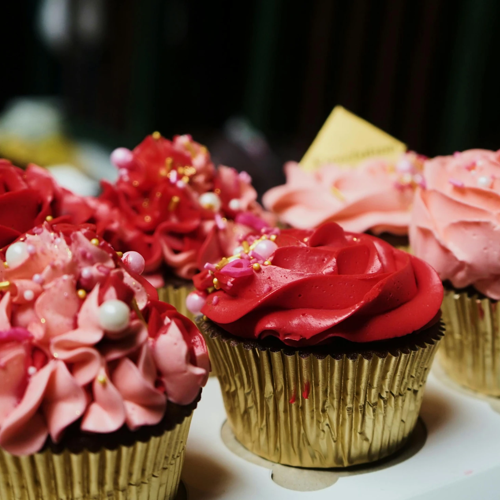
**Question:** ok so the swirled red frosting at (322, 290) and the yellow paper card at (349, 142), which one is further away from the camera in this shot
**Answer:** I think the yellow paper card.

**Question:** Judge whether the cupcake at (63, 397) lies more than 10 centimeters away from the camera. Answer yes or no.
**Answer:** Yes

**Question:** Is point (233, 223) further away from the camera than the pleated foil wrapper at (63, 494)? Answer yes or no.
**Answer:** Yes

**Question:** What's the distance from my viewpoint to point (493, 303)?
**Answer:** It's about 36.0 centimeters away.

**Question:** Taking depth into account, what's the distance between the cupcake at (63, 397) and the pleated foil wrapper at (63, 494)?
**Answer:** I'd say 2.7 centimeters.

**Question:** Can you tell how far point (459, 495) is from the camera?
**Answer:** Estimated at 31.6 centimeters.

